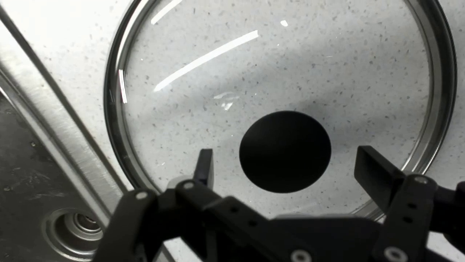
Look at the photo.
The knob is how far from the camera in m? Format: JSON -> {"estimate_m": 0.167}
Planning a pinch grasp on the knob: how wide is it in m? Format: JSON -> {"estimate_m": 0.058}
